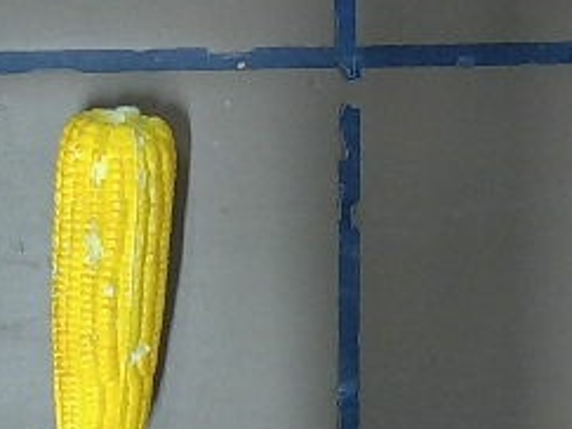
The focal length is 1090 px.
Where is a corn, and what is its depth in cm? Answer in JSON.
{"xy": [116, 159], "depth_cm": 46.1}
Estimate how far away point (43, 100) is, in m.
0.493
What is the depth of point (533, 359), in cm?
51.1
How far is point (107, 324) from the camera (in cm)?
47.4
